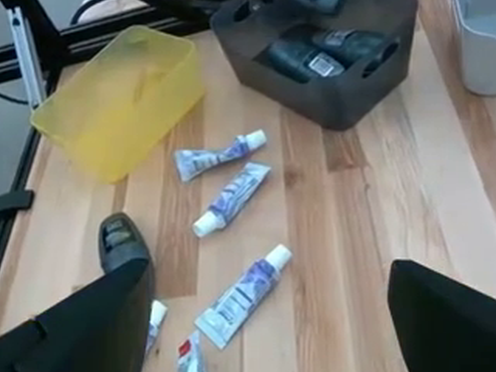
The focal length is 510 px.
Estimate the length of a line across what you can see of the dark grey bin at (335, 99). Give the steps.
Real size ≈ 22.3 cm
Edges: (213, 18), (406, 70)
Size in pixels = sqrt((406 - 213)^2 + (70 - 18)^2) = 200 px
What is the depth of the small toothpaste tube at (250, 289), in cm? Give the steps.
Real size ≈ 10.0 cm
Edges: (208, 335), (287, 250)
Size in pixels = sqrt((287 - 208)^2 + (335 - 250)^2) = 116 px
Depth = focal length * real size / size in pixels = 510 * 10.0 / 116 = 44.0 cm
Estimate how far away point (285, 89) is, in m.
0.538
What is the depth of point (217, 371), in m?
0.414
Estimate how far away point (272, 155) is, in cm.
53.5
